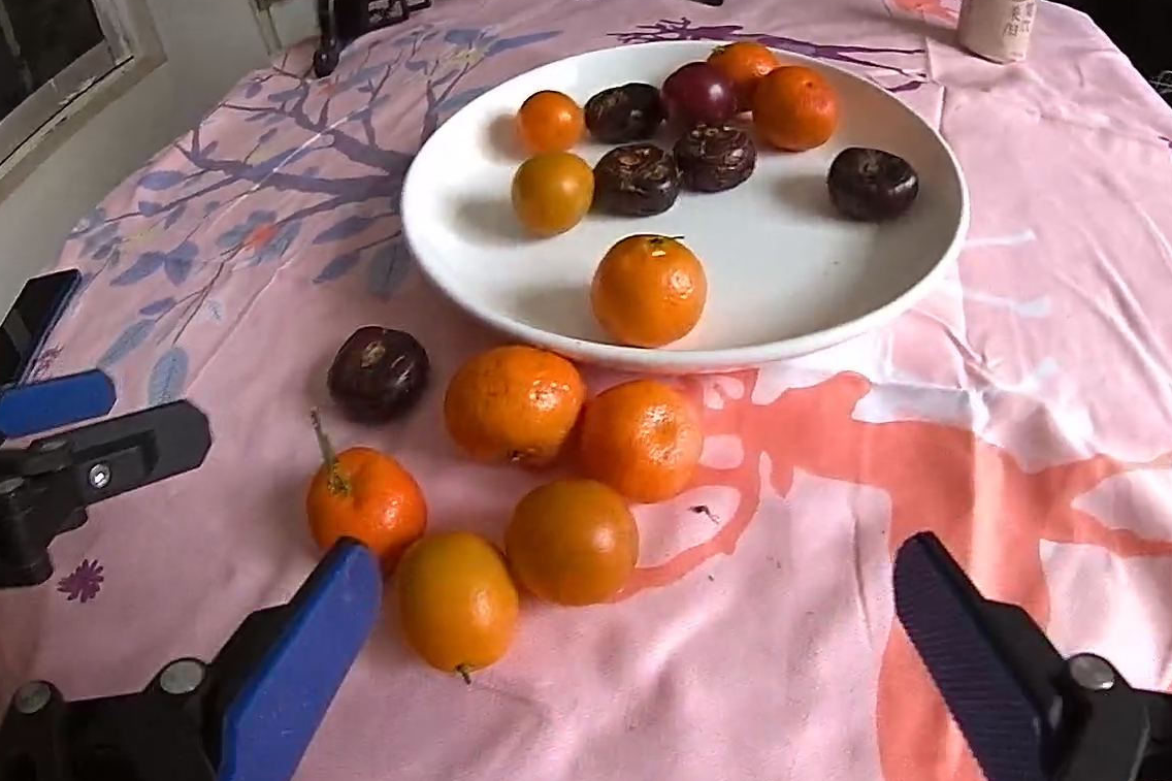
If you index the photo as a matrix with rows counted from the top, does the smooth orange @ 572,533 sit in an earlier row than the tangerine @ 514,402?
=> no
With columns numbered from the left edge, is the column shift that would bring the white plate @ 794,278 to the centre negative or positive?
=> negative
